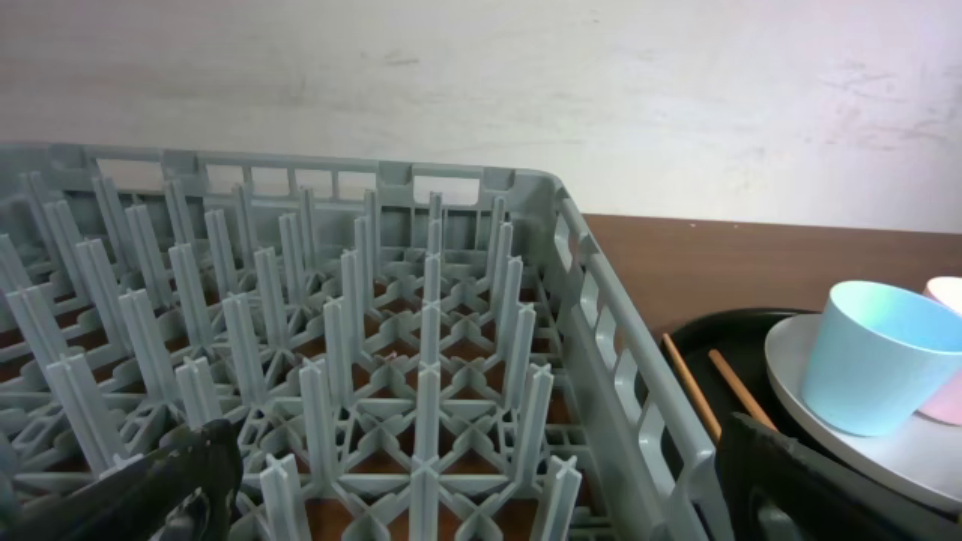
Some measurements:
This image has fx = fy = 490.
To drag the light blue cup toward the middle of the image, which side of it do you hold, right or left? Format: JSON

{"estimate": "left"}

If a spotlight crossed the photo starting at the left edge, would it light the light blue cup after or before lighting the centre? Format: JSON

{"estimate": "after"}

